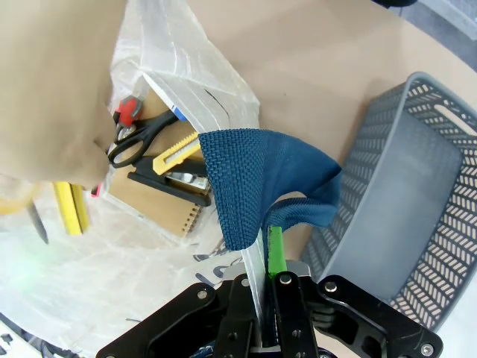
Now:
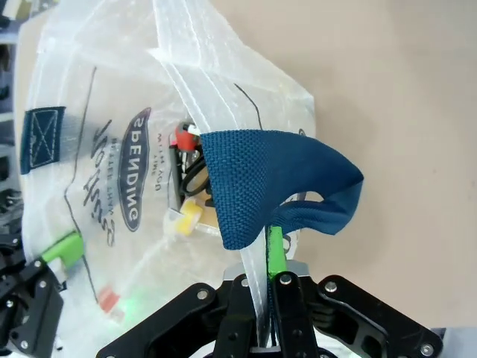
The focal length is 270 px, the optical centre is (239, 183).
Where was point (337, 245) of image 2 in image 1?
hidden
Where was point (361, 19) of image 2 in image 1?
[336, 45]
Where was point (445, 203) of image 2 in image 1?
[368, 236]
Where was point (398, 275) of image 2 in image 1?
hidden
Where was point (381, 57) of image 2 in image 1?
[342, 84]
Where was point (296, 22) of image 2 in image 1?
[274, 29]
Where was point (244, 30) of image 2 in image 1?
[224, 20]
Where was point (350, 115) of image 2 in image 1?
[296, 127]
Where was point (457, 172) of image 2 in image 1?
[387, 210]
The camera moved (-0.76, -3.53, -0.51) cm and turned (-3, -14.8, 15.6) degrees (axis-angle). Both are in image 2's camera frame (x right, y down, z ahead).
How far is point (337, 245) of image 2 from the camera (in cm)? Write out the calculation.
Match in image 1: hidden, so can't triangulate
Depth: about 38.8 cm
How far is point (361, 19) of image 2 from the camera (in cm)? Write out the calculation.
Match in image 1: (336, 45)
Lens distortion: too large to triangulate
Depth: about 29.1 cm
